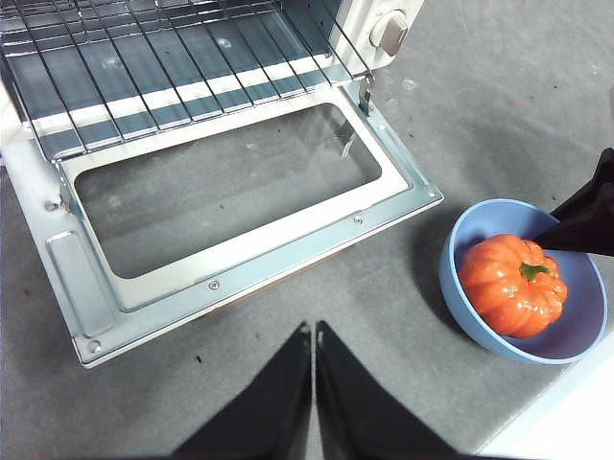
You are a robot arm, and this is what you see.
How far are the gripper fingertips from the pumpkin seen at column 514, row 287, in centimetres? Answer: 25.4 centimetres.
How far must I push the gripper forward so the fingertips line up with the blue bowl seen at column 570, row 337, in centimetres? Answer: 18.5 centimetres.
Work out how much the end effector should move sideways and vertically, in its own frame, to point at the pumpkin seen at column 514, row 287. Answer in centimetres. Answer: Right by 14.9 centimetres and down by 8.4 centimetres.
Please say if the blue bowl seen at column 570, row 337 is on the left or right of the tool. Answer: Right.
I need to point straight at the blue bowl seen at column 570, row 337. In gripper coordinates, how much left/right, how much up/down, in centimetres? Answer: Right by 19.8 centimetres and down by 12.7 centimetres.
